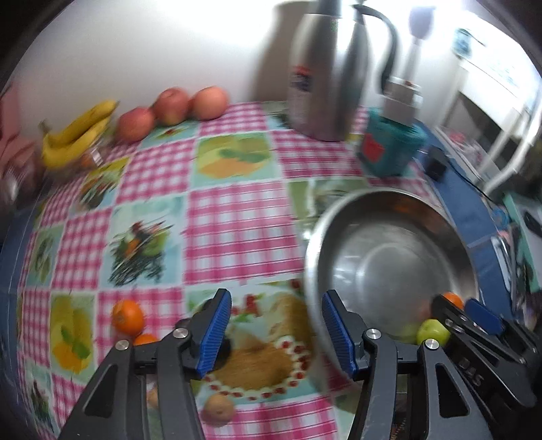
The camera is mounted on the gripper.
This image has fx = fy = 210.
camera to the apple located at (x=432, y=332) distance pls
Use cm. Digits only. 14
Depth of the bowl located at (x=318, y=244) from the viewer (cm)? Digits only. 18
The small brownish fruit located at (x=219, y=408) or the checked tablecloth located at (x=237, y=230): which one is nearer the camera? small brownish fruit
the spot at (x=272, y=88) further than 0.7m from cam No
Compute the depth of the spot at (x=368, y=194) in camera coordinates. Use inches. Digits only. 8
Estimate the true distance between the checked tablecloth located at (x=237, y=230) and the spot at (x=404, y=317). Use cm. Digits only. 20
